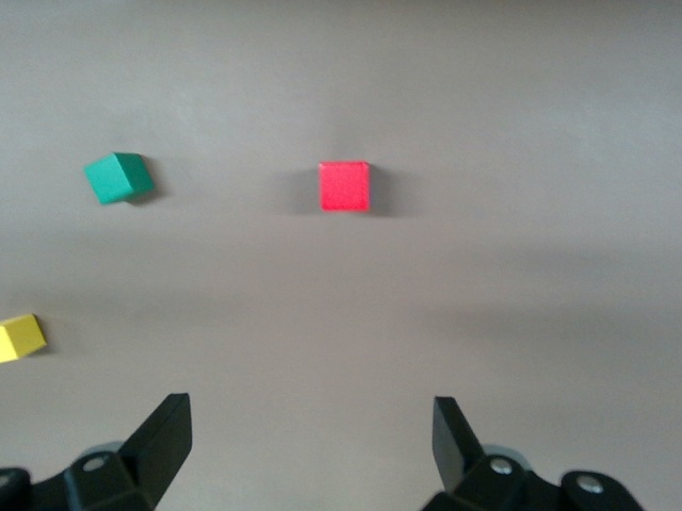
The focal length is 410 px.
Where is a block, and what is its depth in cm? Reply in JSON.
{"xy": [119, 178], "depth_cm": 48.7}
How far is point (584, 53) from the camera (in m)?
0.46
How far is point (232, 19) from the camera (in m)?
0.49
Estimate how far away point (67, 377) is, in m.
0.61
